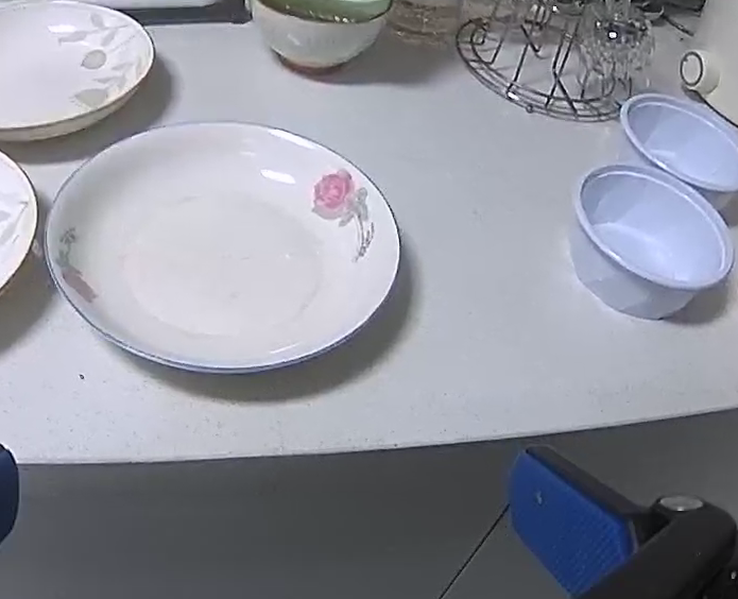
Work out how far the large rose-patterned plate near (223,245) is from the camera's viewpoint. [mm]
477
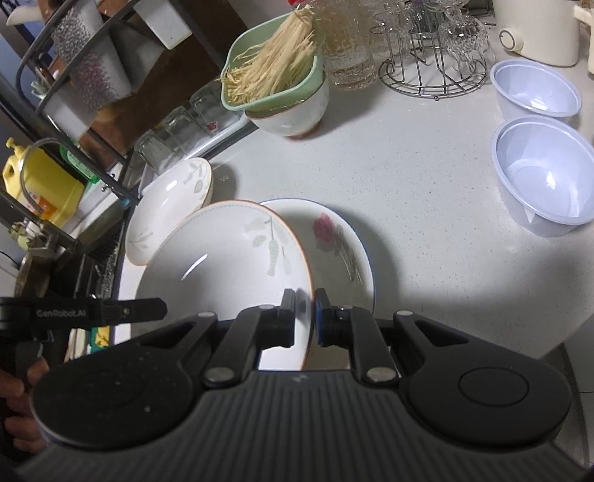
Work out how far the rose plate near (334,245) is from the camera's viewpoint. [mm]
230
